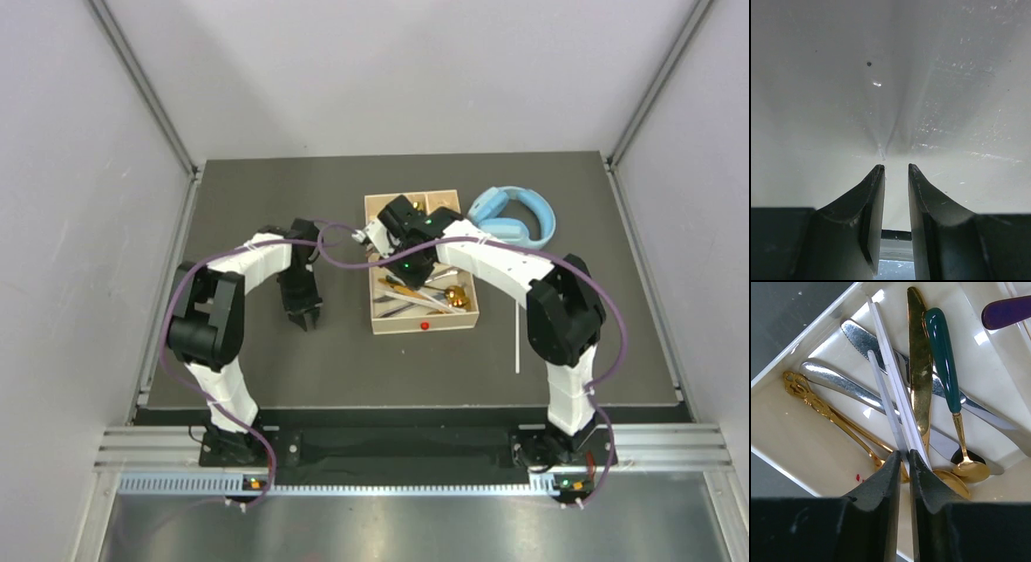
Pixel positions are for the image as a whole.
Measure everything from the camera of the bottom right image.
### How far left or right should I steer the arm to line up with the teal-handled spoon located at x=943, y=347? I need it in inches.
Right: 1.1 in.

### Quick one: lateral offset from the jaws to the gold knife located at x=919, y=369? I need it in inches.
Right: 0.4 in.

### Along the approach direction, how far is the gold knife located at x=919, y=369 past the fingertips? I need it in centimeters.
Approx. 7.2 cm.

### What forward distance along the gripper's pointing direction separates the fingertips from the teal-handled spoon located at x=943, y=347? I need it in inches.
Approx. 2.9 in.

